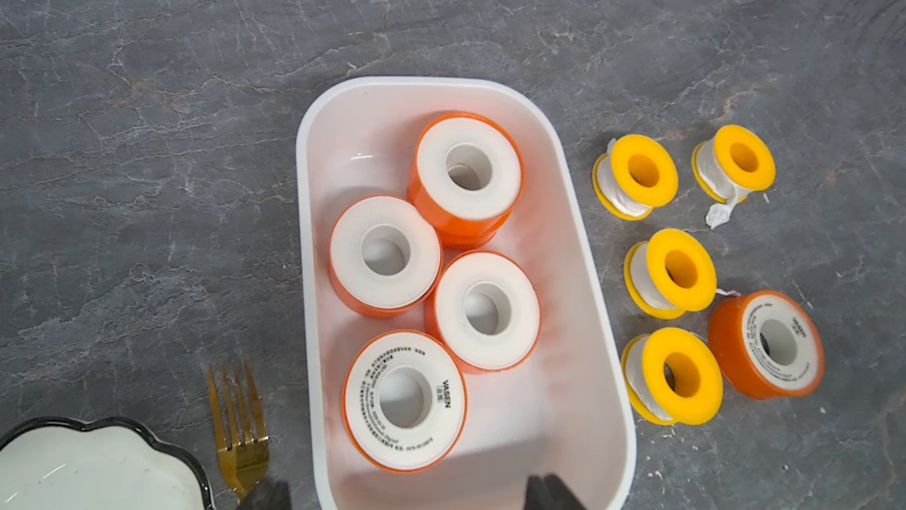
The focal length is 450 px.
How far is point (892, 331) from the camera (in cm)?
37.7
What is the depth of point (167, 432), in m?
0.25
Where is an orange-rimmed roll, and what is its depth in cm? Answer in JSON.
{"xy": [762, 333], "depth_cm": 33.5}
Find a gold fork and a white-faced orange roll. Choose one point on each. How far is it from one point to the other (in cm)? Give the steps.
Gold fork: pixel (237, 434), depth ≈ 25.2 cm
White-faced orange roll: pixel (466, 165), depth ≈ 29.6 cm
Difference in the image plane ≈ 19.8 cm
Depth difference = 29.6 - 25.2 = 4.4 cm
Straight-line distance = sqrt(difference in the image plane^2 + depth difference^2) = sqrt(19.8^2 + 4.4^2) = 20.3 cm
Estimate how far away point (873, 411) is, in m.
0.35
